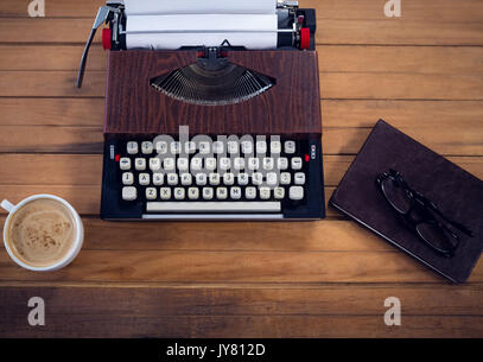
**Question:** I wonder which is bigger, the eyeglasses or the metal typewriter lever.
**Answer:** eyeglasses

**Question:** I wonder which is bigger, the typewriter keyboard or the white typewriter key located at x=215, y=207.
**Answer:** typewriter keyboard

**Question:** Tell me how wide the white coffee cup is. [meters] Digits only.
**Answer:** 0.113

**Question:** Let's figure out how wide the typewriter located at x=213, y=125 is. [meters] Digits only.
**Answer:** 0.279

